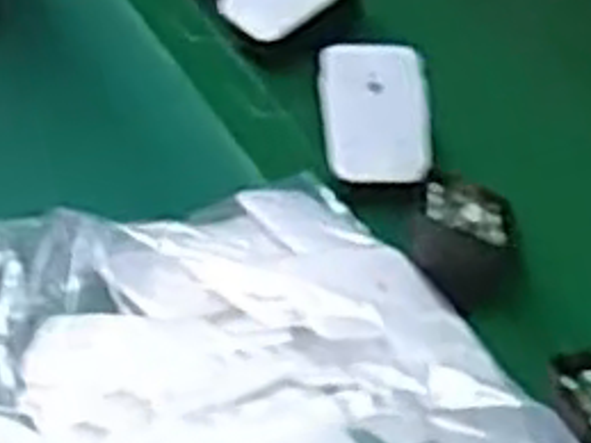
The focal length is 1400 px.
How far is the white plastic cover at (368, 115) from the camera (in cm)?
61.5
